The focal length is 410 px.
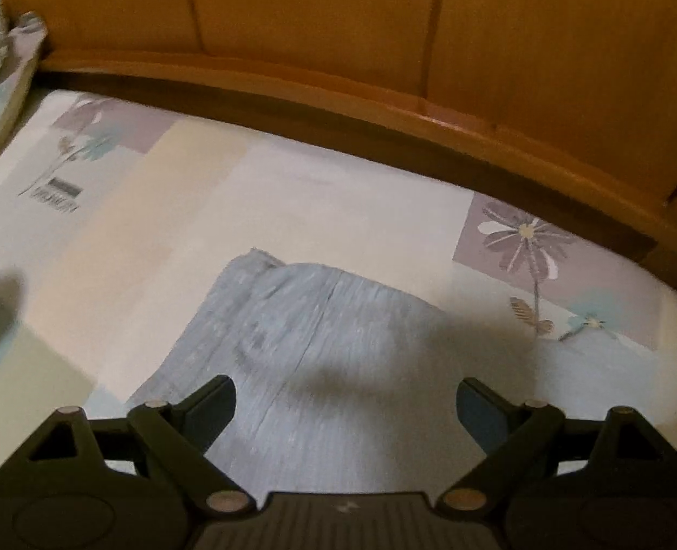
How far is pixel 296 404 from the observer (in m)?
0.280

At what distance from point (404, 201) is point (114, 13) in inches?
17.77

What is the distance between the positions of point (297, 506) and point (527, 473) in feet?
0.147

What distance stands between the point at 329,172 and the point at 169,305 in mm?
209

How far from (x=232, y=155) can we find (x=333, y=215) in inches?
5.69

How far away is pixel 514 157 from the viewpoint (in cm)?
34.6

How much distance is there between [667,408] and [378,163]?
1.327 ft

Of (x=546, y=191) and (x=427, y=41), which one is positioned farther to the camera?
(x=546, y=191)

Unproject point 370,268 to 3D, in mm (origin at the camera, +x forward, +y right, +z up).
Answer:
(363, 29, 6)

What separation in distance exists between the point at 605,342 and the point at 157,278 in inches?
17.08

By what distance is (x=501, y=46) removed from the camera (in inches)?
11.26

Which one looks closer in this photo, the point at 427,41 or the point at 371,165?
the point at 427,41

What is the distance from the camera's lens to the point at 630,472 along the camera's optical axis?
5.5 cm

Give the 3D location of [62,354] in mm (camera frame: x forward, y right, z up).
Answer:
(327, -272, -75)

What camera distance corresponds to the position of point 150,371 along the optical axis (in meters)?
0.322

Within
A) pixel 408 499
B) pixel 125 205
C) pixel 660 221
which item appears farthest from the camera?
pixel 125 205

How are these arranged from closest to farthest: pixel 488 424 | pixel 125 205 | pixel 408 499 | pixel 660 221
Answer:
pixel 408 499 → pixel 488 424 → pixel 660 221 → pixel 125 205

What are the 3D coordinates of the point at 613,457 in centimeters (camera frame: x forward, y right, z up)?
(6.2, 5.5, -3.6)

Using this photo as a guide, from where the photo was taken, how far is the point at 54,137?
1.550ft

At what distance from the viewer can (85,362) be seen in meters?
0.324

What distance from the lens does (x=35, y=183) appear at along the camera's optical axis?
43.3 centimetres

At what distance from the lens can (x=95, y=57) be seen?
45.1 centimetres

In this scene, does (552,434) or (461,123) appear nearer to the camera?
(552,434)
